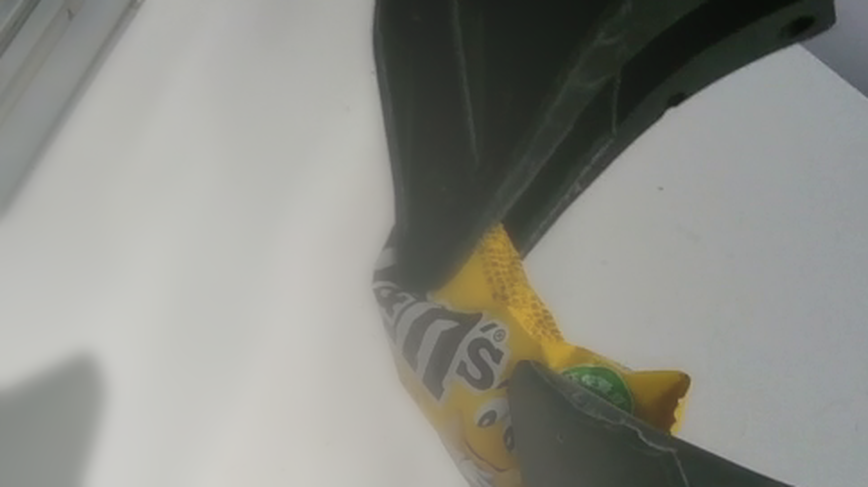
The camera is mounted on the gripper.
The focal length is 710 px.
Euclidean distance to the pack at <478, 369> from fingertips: 4.4 cm
